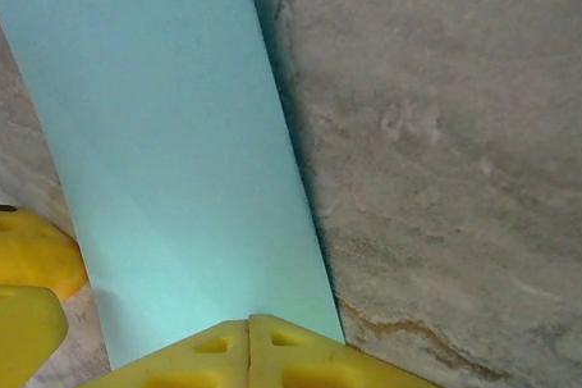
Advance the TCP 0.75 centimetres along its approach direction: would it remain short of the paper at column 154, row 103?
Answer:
Yep.
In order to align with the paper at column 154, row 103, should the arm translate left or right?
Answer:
Left.
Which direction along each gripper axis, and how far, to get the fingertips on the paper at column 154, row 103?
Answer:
1.8 centimetres to the left / 4.1 centimetres up / 1.8 centimetres forward.
